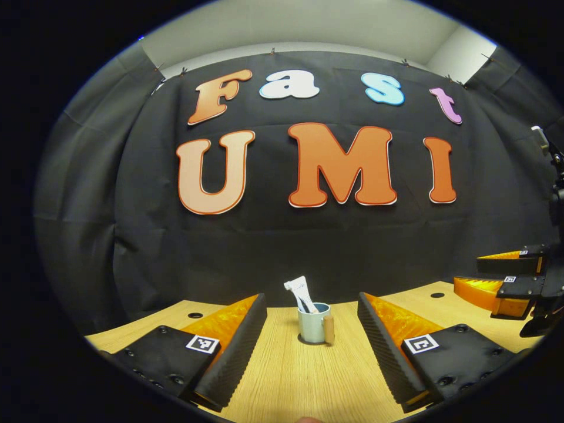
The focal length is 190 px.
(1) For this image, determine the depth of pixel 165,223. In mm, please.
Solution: That's 653 millimetres.
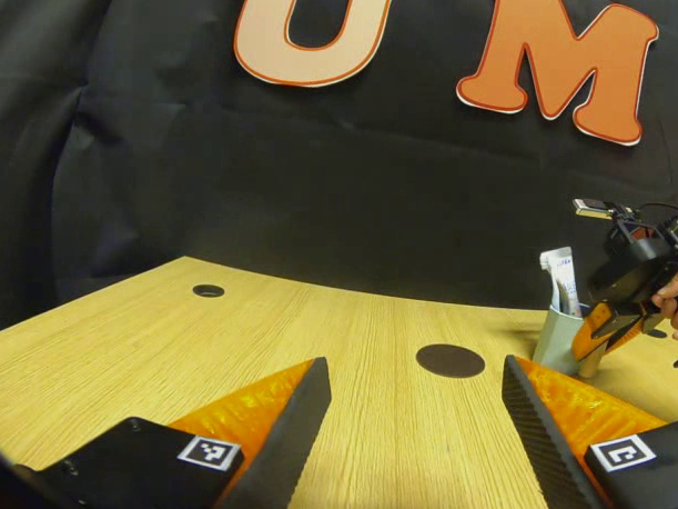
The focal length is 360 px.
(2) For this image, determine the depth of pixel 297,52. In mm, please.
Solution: That's 522 millimetres.
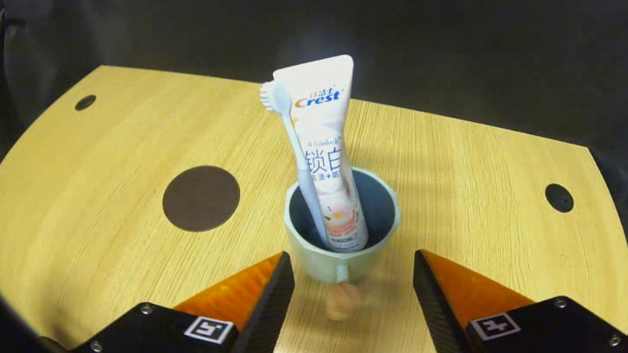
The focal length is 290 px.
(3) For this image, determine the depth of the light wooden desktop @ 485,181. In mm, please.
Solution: That's 287 millimetres.
